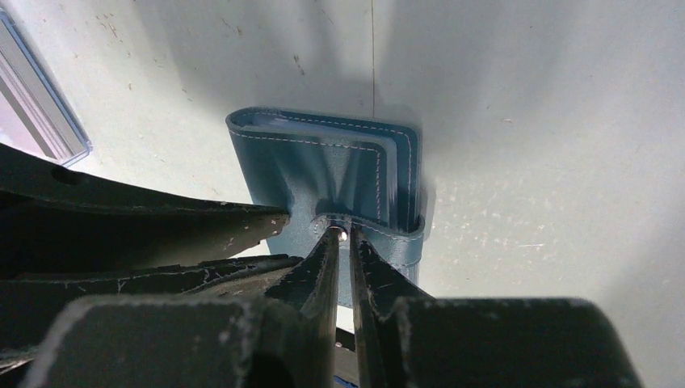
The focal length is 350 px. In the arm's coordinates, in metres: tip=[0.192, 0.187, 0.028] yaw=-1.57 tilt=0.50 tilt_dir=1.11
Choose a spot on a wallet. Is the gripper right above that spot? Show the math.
Wallet: pixel (331, 167)
Going straight down, the gripper lands at: (361, 211)
Error right in the image ≈ -0.006 m
Error up in the image ≈ 0.033 m
Image right, in the arm's axes = (cos(yaw), sin(yaw)) = (cos(-1.57), sin(-1.57)) = (0.001, -1.000)
Image up, in the arm's axes = (-sin(yaw), cos(yaw)) = (1.000, 0.001)
Move = error right × image right + error up × image up = -0.006 × (0.001, -1.000) + 0.033 × (1.000, 0.001) = (0.033, 0.006) m
Goal = tip + move = (0.192, 0.187) + (0.033, 0.006) = (0.225, 0.193) m
Distance to move = √(0.033² + 0.006²) = 0.034 m
Lined up (within 0.02 m)? 0.034 ≥ 0.02, so no
